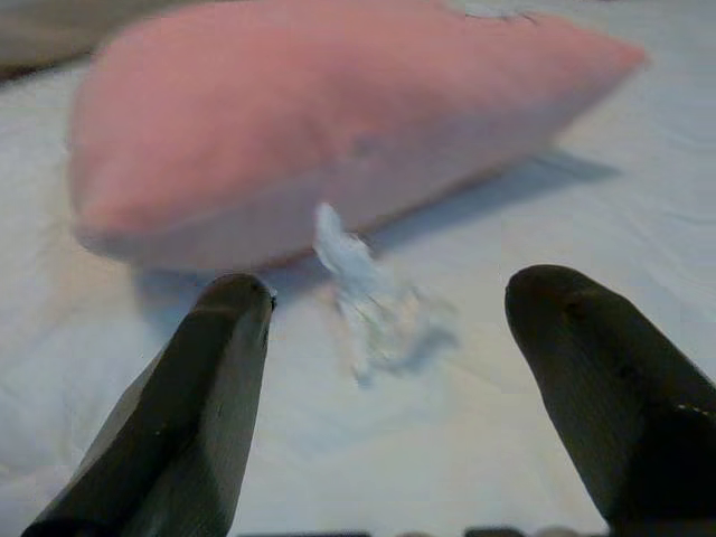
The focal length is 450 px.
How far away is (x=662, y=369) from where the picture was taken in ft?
0.208

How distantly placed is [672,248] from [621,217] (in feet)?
0.144

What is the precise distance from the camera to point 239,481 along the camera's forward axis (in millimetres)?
78

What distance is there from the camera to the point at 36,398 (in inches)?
10.33

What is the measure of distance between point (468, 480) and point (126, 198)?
205 millimetres

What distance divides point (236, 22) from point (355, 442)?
0.257 m

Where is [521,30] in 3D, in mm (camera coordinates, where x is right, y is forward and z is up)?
(115, 320, 164)

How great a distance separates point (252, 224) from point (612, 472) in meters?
0.196

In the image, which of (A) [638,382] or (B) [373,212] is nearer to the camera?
(A) [638,382]

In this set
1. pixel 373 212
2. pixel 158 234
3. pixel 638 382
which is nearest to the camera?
pixel 638 382

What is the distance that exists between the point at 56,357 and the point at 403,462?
21.7cm

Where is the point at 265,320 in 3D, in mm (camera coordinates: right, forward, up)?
(-20, 96, -12)

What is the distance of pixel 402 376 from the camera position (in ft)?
0.844

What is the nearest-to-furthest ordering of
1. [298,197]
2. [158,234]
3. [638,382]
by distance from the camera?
[638,382] → [158,234] → [298,197]

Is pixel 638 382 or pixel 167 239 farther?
pixel 167 239

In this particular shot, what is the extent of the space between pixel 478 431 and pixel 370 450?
57mm

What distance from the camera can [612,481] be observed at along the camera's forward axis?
7.0 cm

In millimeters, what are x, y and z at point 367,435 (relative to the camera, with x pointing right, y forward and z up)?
(5, 235, -89)

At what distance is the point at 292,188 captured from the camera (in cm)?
24.2

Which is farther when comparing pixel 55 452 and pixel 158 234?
pixel 55 452

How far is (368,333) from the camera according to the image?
0.895 ft

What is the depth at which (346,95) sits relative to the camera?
253 millimetres

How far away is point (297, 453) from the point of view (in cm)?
23.1
